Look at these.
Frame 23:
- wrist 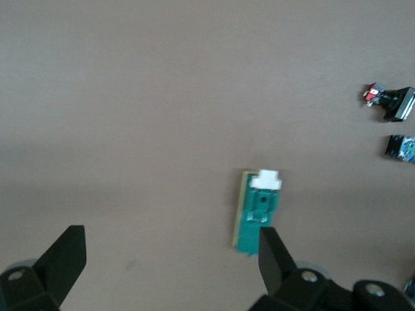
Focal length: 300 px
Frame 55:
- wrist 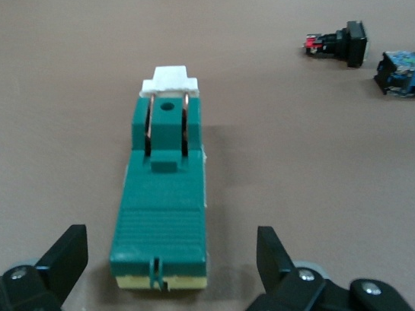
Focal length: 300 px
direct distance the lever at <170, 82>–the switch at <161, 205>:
87 millimeters.
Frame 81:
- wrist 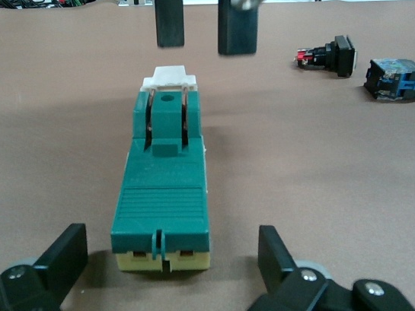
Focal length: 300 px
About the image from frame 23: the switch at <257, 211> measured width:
54 millimeters.
